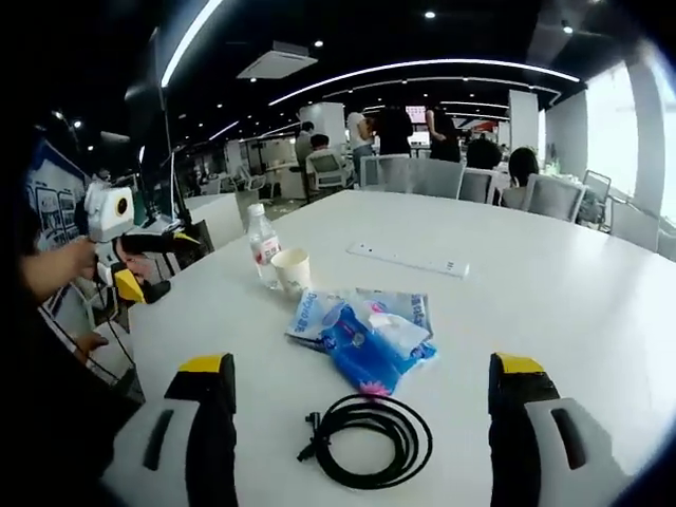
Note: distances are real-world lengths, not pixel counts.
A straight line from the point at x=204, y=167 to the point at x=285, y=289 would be 239 in long.
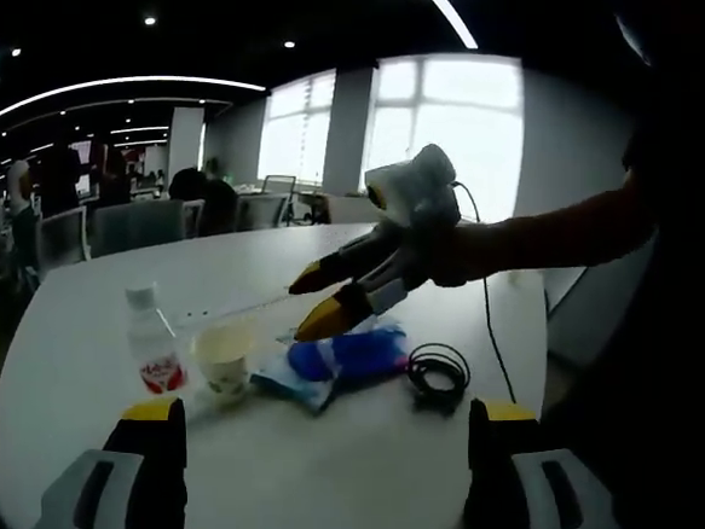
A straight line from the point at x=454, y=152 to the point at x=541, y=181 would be 34 in long.
